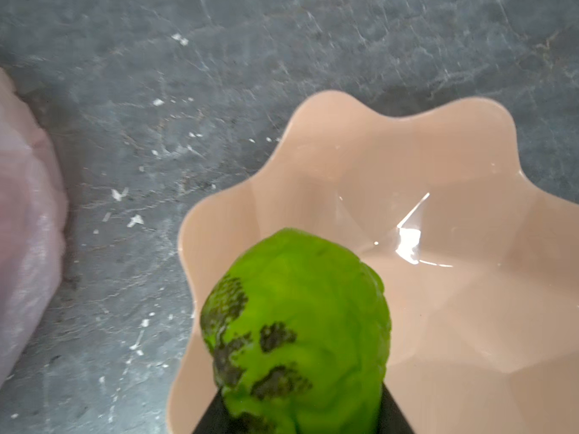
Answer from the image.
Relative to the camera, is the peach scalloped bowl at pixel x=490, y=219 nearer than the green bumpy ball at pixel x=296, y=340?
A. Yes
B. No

B

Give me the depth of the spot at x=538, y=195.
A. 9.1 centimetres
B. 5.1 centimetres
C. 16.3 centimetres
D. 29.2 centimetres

C

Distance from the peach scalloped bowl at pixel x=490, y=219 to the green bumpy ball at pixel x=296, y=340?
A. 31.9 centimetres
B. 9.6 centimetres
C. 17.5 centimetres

C

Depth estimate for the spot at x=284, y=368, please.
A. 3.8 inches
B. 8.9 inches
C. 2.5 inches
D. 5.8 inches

C

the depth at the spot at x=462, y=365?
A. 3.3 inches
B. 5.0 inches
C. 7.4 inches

C

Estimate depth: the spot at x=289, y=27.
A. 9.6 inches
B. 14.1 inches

A

